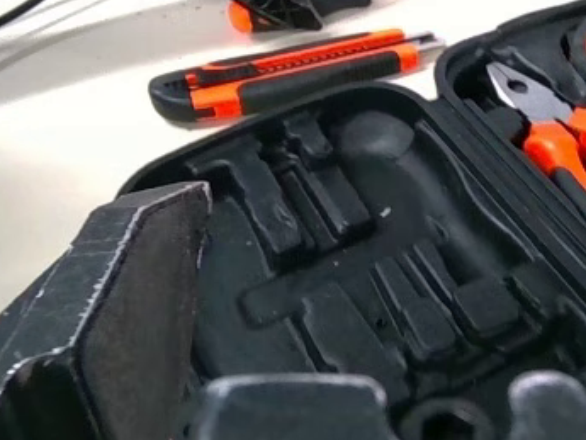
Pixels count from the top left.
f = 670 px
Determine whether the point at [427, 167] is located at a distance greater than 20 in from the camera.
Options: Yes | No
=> No
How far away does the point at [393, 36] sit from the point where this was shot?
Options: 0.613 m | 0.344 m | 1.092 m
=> 0.344 m
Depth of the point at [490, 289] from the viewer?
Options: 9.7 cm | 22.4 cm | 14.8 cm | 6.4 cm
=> 22.4 cm
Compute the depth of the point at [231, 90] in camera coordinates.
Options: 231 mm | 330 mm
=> 330 mm
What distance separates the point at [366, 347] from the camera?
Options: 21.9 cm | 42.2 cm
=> 21.9 cm
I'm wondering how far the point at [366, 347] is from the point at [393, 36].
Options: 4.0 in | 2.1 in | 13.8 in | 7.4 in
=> 7.4 in
